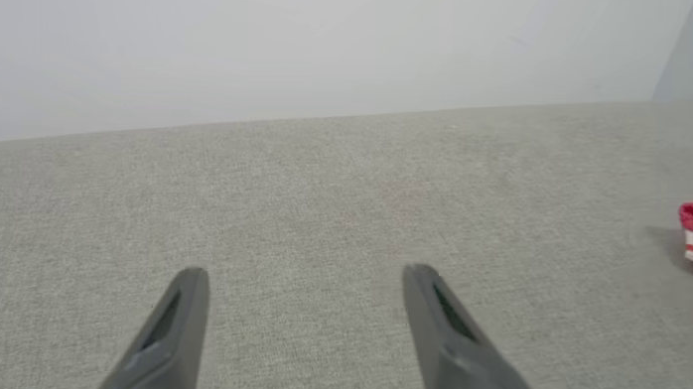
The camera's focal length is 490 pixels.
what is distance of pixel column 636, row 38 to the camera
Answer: From where the picture was taken, pixel column 636, row 38 is about 69.3 centimeters away.
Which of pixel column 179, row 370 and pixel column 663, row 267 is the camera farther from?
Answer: Of the two, pixel column 179, row 370 and pixel column 663, row 267, the farther is pixel column 663, row 267.
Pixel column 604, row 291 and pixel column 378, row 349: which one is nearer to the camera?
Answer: Of pixel column 604, row 291 and pixel column 378, row 349, nearest the camera position is pixel column 378, row 349.
